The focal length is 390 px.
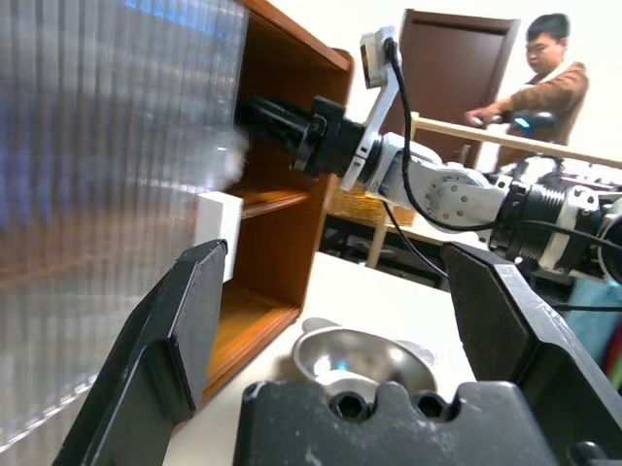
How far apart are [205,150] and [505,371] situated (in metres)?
0.21

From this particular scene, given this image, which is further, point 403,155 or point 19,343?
point 403,155

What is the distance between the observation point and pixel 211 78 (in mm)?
225

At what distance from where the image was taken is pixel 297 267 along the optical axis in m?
0.46

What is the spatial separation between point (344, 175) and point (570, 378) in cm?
29.8

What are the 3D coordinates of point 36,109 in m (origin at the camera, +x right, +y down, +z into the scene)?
(-0.102, -0.047, 0.142)

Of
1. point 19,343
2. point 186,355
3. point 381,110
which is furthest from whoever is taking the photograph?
point 381,110

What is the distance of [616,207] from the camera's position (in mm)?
286

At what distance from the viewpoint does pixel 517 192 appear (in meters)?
0.31

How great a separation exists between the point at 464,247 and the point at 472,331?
0.02 meters

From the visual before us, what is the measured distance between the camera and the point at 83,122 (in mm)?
160

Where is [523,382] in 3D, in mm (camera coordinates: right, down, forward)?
(40, 28, 72)

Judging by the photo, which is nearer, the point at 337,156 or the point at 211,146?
the point at 211,146

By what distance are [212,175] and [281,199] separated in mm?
102

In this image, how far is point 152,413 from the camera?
0.222 feet

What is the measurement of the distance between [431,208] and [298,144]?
0.13 m

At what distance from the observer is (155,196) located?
0.21m

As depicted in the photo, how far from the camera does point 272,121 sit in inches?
13.55

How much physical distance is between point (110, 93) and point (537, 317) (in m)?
0.18

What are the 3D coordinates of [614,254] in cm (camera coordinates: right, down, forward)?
(22.6, 1.5, 28.1)

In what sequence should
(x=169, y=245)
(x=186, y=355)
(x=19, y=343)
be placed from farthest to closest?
(x=169, y=245) → (x=19, y=343) → (x=186, y=355)

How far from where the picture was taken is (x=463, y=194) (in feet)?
1.07
